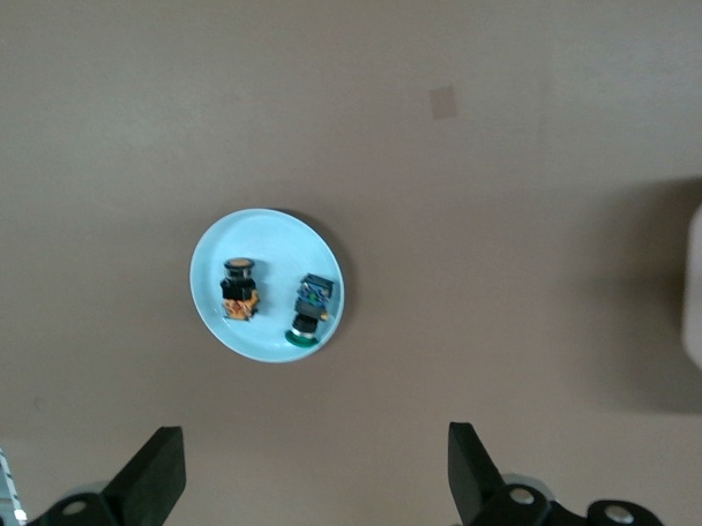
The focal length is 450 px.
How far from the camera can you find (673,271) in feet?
1.474

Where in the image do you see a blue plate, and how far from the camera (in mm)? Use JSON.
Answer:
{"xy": [211, 290], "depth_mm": 541}

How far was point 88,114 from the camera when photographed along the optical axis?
0.518 m

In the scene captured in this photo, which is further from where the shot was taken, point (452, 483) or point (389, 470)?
point (389, 470)

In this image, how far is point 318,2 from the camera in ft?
1.458

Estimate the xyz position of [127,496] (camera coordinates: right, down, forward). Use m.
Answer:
(-0.057, 0.060, 0.113)

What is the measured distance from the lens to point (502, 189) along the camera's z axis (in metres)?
0.458

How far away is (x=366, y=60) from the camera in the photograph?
0.450 meters

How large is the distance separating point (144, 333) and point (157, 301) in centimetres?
5.2

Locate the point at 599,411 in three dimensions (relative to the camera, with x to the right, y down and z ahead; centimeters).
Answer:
(27.9, 16.6, 49.9)

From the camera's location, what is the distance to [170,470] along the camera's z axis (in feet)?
0.452

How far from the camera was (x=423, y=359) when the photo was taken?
20.49 inches

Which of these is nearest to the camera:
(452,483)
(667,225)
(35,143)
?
(452,483)

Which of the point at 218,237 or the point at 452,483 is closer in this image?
the point at 452,483

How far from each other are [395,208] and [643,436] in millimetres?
378

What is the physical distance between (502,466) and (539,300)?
0.215 meters

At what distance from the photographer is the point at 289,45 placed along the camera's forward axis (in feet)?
1.506

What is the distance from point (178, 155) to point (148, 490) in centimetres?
45.4

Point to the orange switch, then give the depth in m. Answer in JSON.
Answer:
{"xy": [238, 292], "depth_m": 0.502}
